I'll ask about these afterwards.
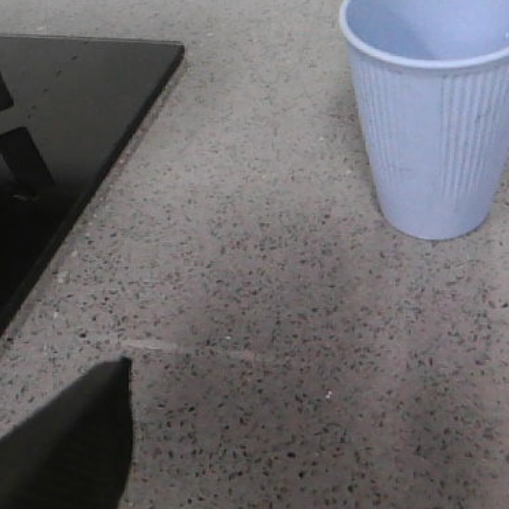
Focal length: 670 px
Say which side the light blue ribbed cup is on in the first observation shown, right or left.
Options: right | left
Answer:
right
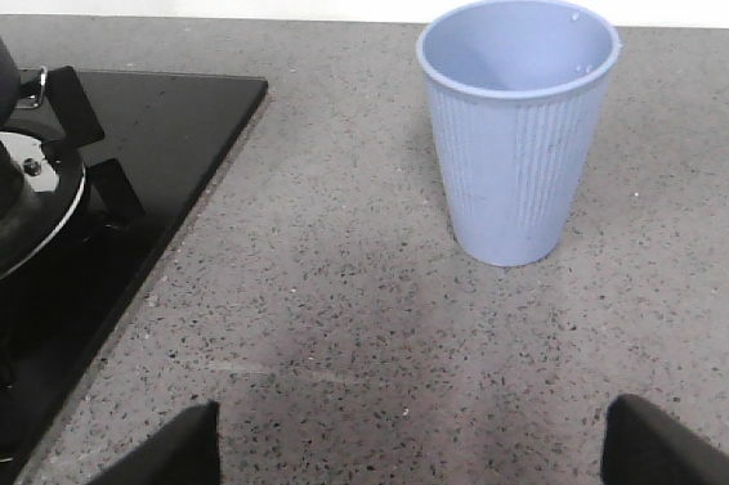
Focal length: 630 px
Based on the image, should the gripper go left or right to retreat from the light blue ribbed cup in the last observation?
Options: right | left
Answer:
left
